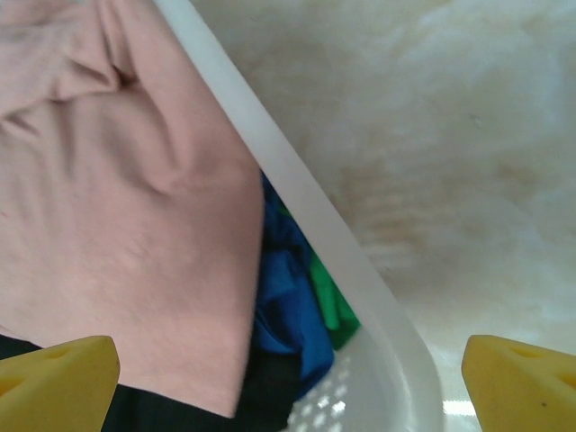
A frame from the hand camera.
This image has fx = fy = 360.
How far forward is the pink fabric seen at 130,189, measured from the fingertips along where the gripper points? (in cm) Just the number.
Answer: 8.0
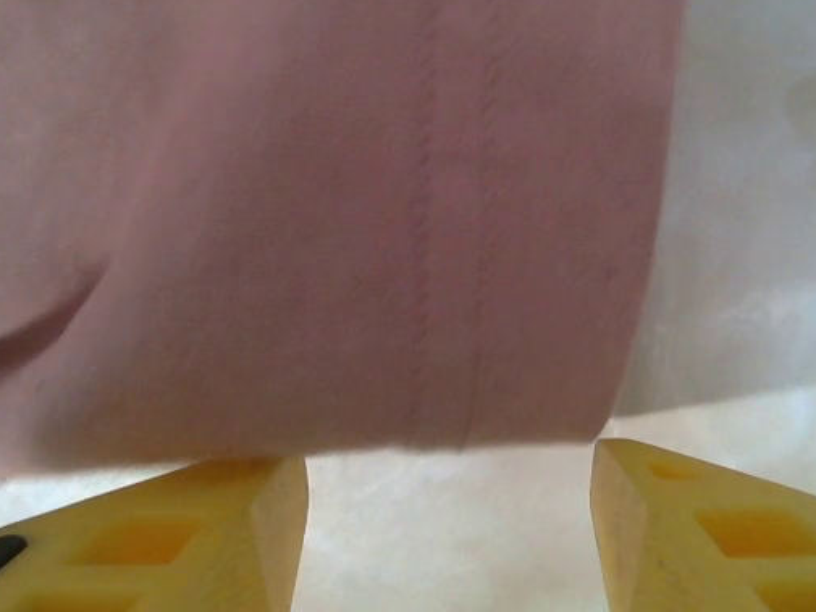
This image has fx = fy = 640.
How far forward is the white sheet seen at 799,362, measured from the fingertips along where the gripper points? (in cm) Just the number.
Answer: 1.6
